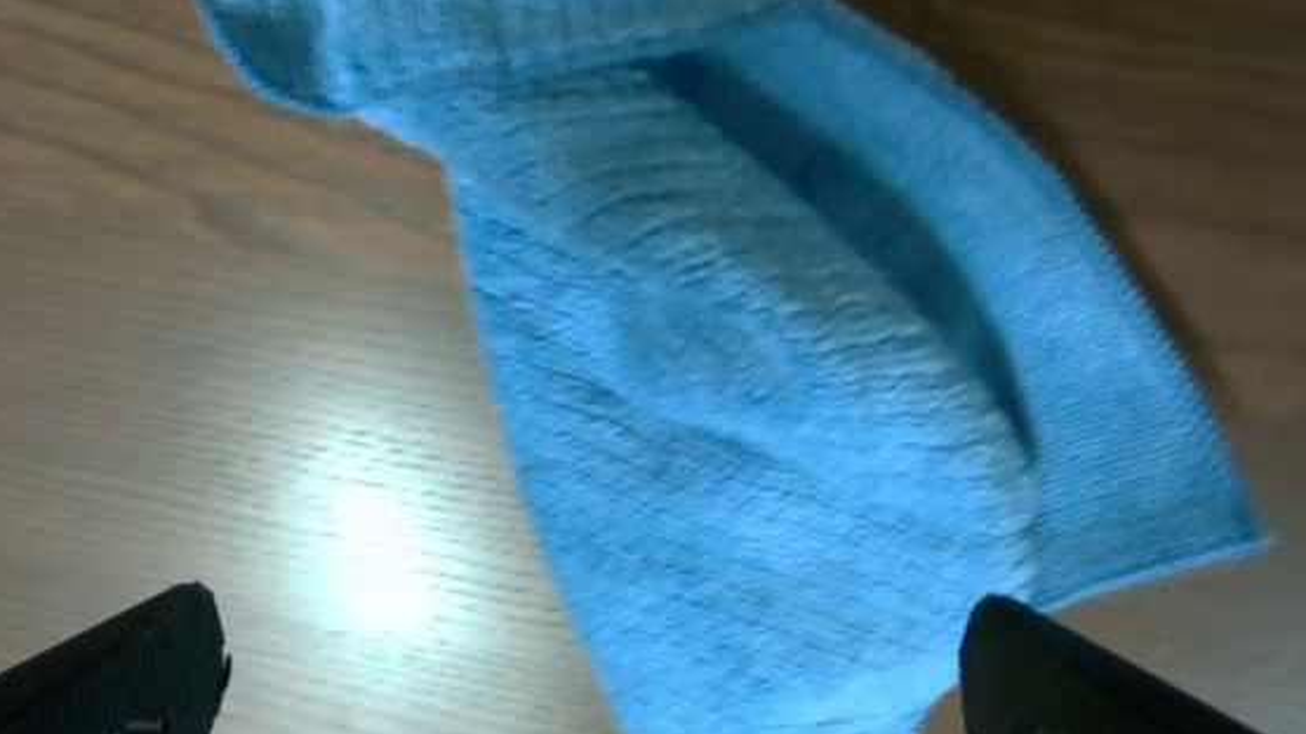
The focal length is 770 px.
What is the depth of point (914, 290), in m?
0.195
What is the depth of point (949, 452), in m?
0.195
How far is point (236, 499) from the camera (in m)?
0.224
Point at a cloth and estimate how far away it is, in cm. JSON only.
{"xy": [855, 412], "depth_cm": 19.3}
